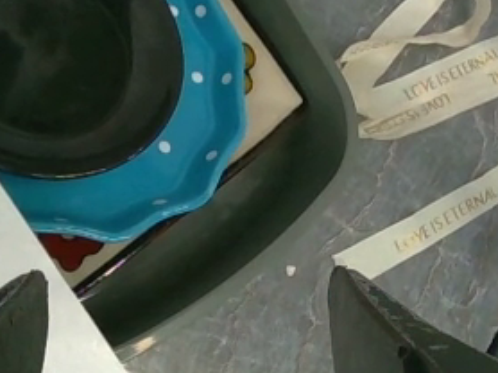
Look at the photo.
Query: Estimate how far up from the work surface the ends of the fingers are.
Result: The tips are 24.1 centimeters up.
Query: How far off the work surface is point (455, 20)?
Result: Its height is 0.0 centimeters.
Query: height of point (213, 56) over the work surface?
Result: Its height is 4.8 centimeters.
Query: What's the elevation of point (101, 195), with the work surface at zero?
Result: It's 5.5 centimeters up.
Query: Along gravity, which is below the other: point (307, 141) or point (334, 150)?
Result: It's point (307, 141).
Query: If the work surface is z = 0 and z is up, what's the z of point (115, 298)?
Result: It's 2.2 centimeters up.
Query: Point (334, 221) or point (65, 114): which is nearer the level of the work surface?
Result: It's point (334, 221).
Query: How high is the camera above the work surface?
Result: It's 37.7 centimeters up.
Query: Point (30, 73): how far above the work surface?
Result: It's 5.2 centimeters up.
